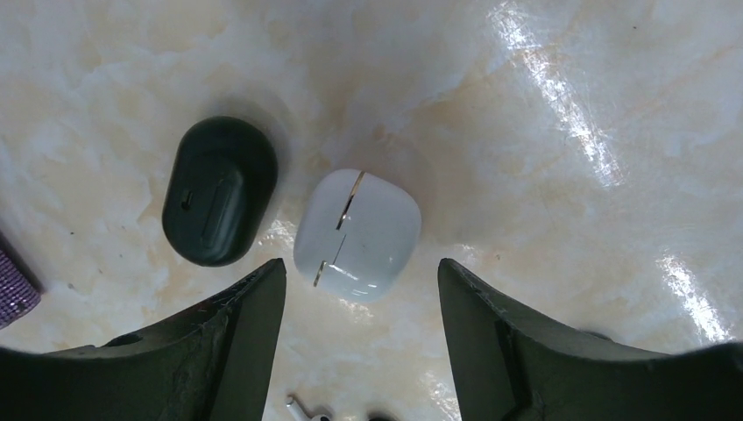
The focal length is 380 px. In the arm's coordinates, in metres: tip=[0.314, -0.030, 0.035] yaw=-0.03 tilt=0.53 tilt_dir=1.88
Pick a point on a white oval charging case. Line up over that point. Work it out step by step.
White oval charging case: at (359, 225)
Going straight down, the gripper lands at: (361, 265)
Offset right in the image ≈ -0.001 m
Offset up in the image ≈ 0.018 m
Image right, in the arm's axes = (cos(yaw), sin(yaw)) = (cos(-0.03), sin(-0.03)) = (1.000, -0.030)
Image up, in the arm's axes = (-sin(yaw), cos(yaw)) = (0.030, 1.000)
Move = offset right × image right + offset up × image up = -0.001 × (1.000, -0.030) + 0.018 × (0.030, 1.000) = (0.000, 0.018) m
Target = tip + move = (0.314, -0.030) + (0.000, 0.018) = (0.314, -0.012) m
Length of the move = √(0.000² + 0.018²) = 0.018 m
Lined up before the move (within 0.02 m)? 0.018 < 0.02, so yes
